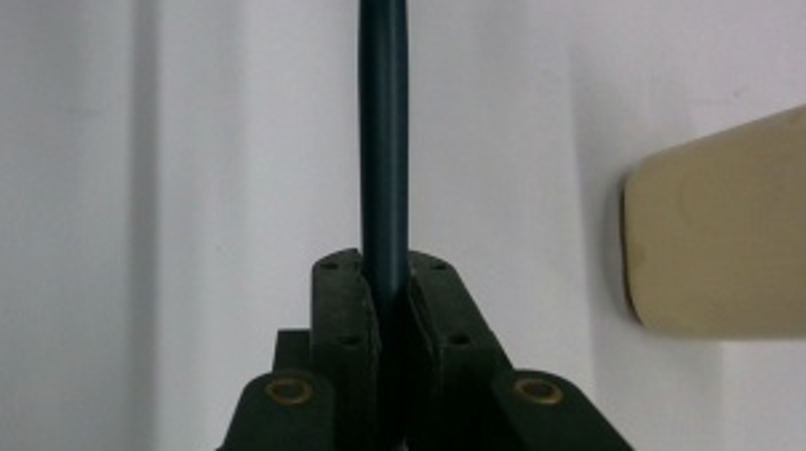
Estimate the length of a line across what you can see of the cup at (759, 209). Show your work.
Actual span ≈ 7.9 cm
Opposite edges: (759, 121), (759, 337)
Apparent span = 337 − 121 = 216 px
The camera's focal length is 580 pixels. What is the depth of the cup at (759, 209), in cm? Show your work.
Depth = focal length × actual span / apparent span = 580 × 7.9 / 216 = 21.2 cm
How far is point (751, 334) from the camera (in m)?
0.215
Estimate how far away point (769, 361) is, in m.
0.300
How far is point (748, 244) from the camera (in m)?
0.205
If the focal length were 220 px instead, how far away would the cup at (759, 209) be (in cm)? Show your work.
Depth = focal length × actual span / apparent span = 220 × 7.9 / 216 = 8.0 cm
